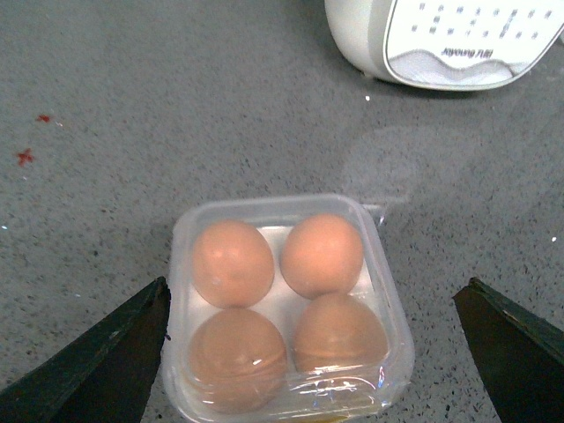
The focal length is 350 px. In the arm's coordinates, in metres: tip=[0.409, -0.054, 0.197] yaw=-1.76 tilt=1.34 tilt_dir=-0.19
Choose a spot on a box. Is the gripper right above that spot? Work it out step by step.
Box: pixel (341, 394)
Where the gripper would land: (298, 369)
Offset right in the image ≈ 0.018 m
Offset up in the image ≈ -0.006 m
Image right, in the arm's axes = (cos(yaw), sin(yaw)) = (cos(-1.76), sin(-1.76)) = (-0.188, -0.982)
Image up, in the arm's axes = (-sin(yaw), cos(yaw)) = (0.982, -0.188)
Move = offset right × image right + offset up × image up = 0.018 × (-0.188, -0.982) + (-0.006) × (0.982, -0.188) = (-0.009, -0.017) m
Target = tip + move = (0.409, -0.054) + (-0.009, -0.017) = (0.400, -0.071) m
Length of the move = √((-0.009)² + (-0.017)²) = 0.019 m
Lined up (within 0.02 m)? 0.019 < 0.02, so yes
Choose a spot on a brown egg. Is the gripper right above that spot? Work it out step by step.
Brown egg: pixel (232, 255)
Where the gripper would land: (298, 369)
Offset right in the image ≈ -0.029 m
Offset up in the image ≈ 0.042 m
Image right, in the arm's axes = (cos(yaw), sin(yaw)) = (cos(-1.76), sin(-1.76)) = (-0.188, -0.982)
Image up, in the arm's axes = (-sin(yaw), cos(yaw)) = (0.982, -0.188)
Move = offset right × image right + offset up × image up = -0.029 × (-0.188, -0.982) + 0.042 × (0.982, -0.188) = (0.047, 0.021) m
Target = tip + move = (0.409, -0.054) + (0.047, 0.021) = (0.456, -0.033) m
Length of the move = √(0.047² + 0.021²) = 0.051 m
Lined up (within 0.02 m)? 0.051 ≥ 0.02, so no
